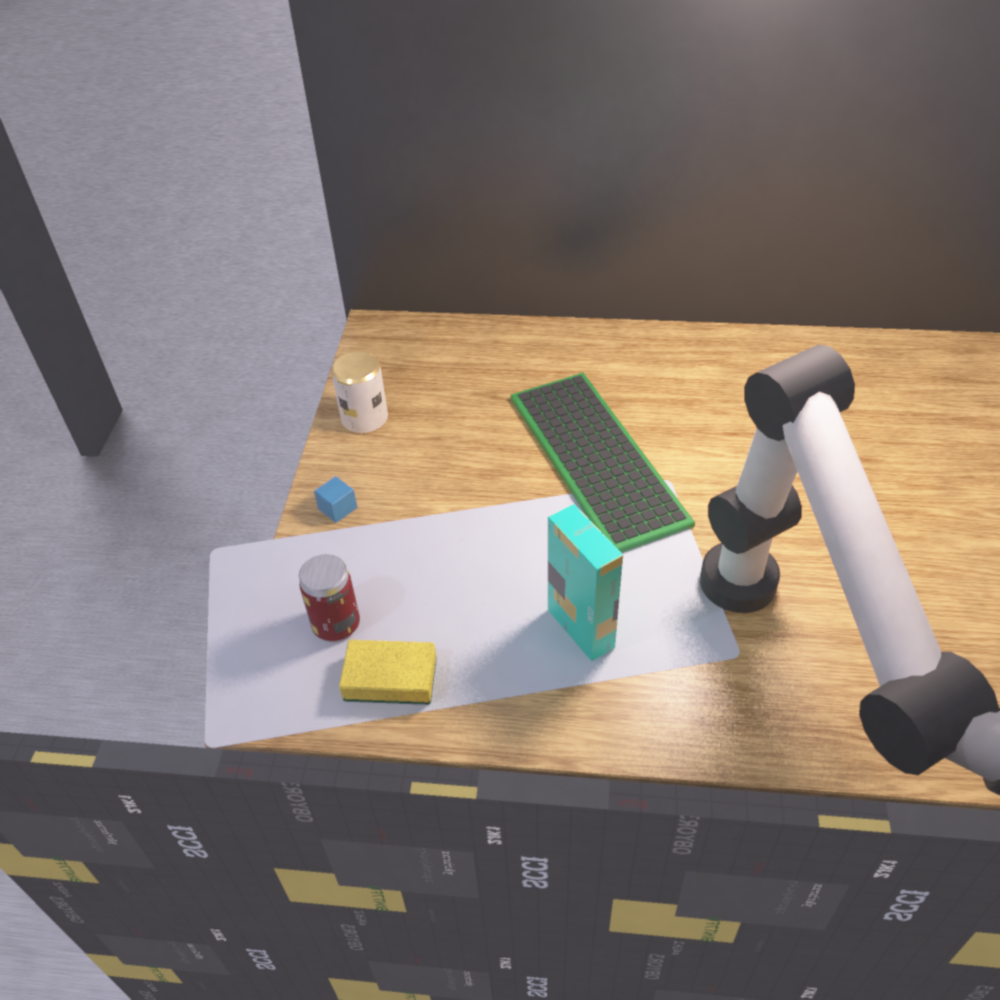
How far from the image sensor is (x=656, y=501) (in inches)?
56.16

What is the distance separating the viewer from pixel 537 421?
1548 millimetres

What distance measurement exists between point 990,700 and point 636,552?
23.17 inches

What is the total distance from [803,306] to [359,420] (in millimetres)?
768

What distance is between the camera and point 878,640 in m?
0.898

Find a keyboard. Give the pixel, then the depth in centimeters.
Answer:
(601, 463), 148.2 centimeters

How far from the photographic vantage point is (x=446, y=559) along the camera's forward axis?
4.558 feet

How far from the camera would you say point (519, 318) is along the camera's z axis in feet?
5.753

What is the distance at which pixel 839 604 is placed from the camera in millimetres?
1315

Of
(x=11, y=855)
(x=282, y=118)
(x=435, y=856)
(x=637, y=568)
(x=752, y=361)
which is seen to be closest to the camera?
(x=435, y=856)

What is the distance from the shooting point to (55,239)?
3.093m

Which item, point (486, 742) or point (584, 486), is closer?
point (486, 742)

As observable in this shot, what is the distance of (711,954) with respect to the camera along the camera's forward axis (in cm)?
79.0

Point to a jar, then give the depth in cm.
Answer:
(329,597), 123.4 cm

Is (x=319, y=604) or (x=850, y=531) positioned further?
(x=319, y=604)

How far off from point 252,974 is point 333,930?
6.94 inches

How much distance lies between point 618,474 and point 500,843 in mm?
851

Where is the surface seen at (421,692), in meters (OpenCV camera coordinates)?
(-0.095, 0.233, 1.212)

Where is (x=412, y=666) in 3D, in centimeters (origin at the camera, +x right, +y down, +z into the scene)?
(-10.8, 20.5, 123.3)
